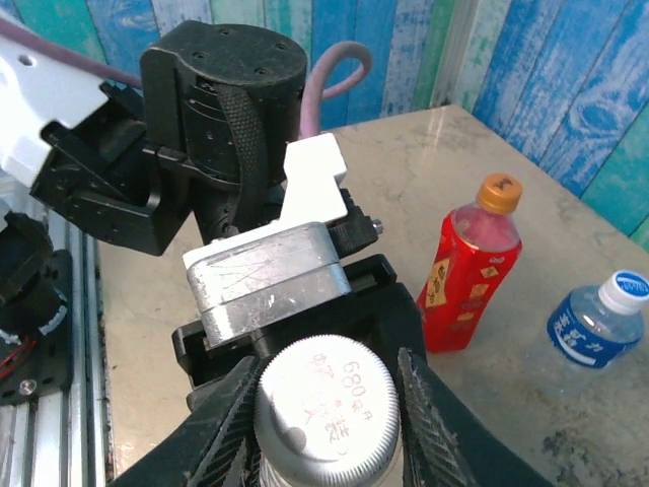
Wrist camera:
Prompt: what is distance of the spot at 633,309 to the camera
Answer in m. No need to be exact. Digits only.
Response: 0.31

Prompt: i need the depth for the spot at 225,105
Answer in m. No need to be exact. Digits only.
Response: 0.16

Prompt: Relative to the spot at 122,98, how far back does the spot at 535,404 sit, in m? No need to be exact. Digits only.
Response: 0.18

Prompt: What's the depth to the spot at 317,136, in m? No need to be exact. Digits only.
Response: 0.13

